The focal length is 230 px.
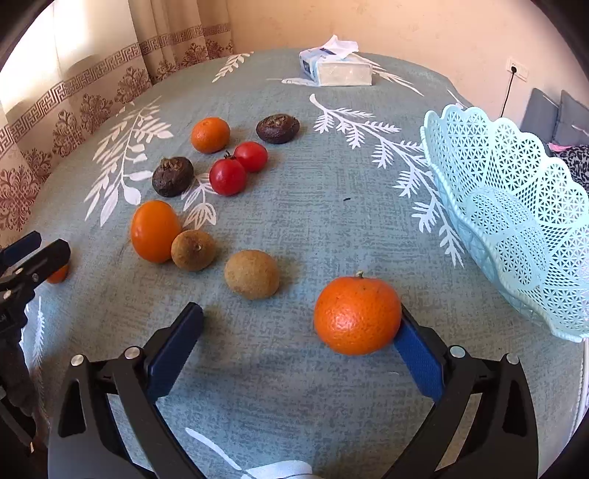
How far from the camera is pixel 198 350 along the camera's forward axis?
0.335 ft

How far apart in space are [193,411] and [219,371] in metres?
0.029

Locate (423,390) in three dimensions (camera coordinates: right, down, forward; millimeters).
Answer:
(50, 56, 61)

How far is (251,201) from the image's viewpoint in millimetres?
164

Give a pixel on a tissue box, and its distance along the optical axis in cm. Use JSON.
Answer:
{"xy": [337, 68], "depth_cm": 26.5}

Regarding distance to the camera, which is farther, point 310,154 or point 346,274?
point 310,154

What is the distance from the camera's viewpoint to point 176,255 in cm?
12.1

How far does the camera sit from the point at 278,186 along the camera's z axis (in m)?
0.170

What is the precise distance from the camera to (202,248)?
12.5 cm

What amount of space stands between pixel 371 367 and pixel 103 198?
0.297 m

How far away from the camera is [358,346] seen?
0.264 ft

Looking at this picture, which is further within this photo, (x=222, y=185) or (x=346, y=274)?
(x=222, y=185)

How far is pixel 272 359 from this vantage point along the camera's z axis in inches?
3.90

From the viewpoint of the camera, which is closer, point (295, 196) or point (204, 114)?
point (295, 196)

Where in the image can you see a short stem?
[360, 274]

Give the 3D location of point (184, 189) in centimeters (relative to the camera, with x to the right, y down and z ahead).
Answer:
(-9.3, -4.6, 18.0)

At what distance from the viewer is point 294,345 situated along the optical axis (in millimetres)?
103
